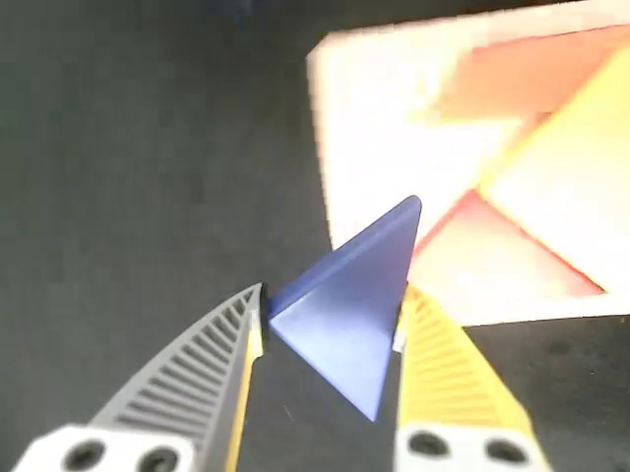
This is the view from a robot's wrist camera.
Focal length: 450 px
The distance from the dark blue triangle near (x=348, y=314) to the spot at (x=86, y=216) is 160 mm.
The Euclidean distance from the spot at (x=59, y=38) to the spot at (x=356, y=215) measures 145 mm.
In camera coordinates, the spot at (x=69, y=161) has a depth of 209 mm.
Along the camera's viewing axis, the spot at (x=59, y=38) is 187 mm out.
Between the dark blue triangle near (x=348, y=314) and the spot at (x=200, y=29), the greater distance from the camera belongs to the spot at (x=200, y=29).
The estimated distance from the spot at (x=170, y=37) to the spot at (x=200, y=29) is 13 mm.
